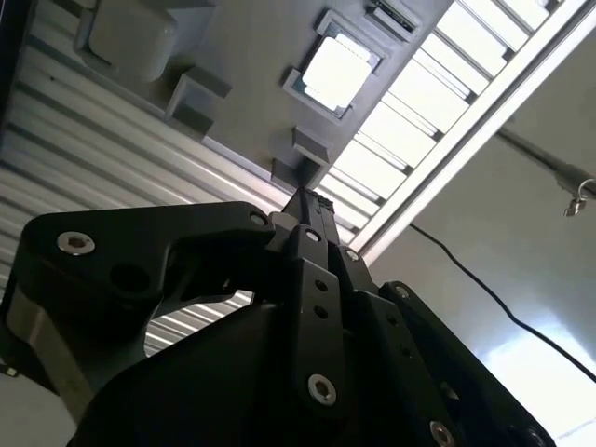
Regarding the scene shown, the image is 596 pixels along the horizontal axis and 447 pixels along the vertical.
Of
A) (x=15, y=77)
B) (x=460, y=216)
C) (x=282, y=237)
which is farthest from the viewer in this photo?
(x=460, y=216)

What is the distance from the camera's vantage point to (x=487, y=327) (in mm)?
1604

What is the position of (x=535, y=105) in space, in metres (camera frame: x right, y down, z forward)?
(0.745, -0.366, 1.137)

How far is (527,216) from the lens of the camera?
4.363 feet

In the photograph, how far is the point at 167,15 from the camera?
157mm

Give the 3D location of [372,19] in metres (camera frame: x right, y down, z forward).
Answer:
(0.056, -0.151, 0.270)

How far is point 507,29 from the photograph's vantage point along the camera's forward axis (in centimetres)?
28.3

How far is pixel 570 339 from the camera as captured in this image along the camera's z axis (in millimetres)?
1681

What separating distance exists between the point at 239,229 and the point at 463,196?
1.327 metres

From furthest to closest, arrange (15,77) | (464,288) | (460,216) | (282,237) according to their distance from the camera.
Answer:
(464,288), (460,216), (15,77), (282,237)

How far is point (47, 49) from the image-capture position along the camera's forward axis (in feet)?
0.934

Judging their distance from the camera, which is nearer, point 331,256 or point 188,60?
point 331,256

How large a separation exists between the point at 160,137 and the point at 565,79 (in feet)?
4.132

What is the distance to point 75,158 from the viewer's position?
332 millimetres

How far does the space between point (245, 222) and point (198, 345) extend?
4.1 centimetres

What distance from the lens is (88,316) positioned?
0.065m

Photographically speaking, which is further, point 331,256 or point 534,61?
point 534,61

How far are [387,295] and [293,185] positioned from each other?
202 mm

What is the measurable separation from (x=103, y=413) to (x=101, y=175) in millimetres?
336

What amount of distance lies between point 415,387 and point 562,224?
5.241ft

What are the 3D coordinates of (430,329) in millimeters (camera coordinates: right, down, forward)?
(38, 30, 103)

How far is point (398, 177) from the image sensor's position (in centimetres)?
34.7
